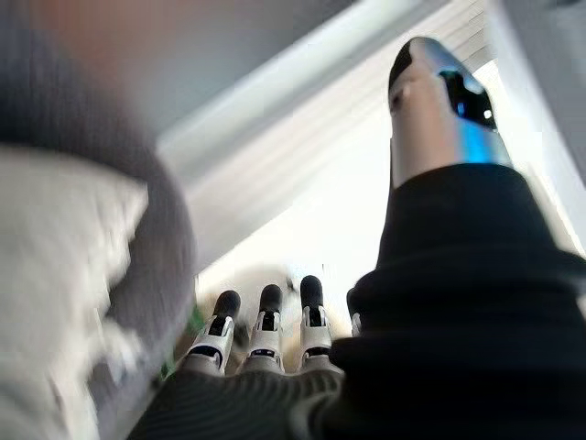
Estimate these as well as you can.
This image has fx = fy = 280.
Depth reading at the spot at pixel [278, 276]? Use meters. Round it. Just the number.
1.7
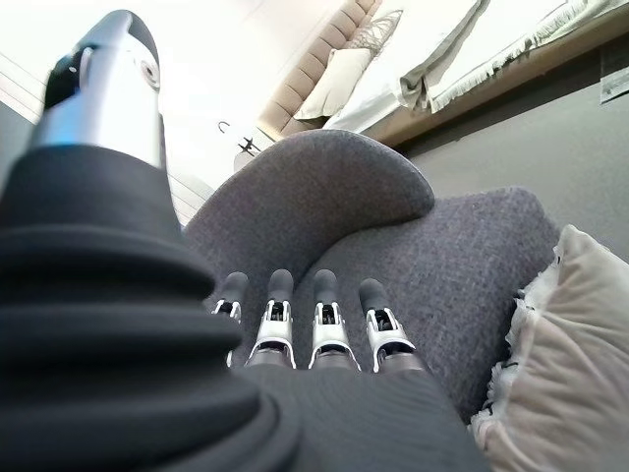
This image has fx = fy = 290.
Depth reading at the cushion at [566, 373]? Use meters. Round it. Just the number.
0.3
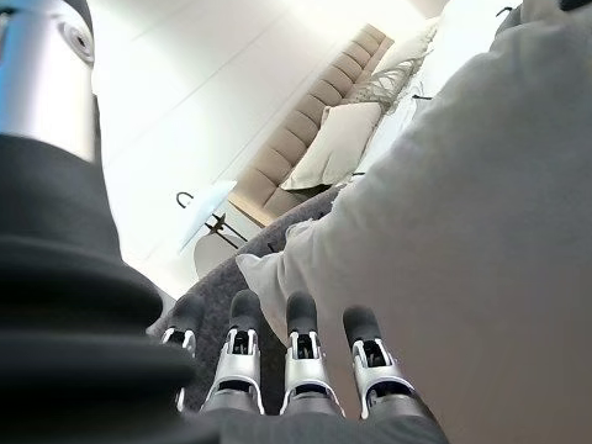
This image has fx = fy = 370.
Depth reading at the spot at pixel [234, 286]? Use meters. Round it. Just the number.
0.5
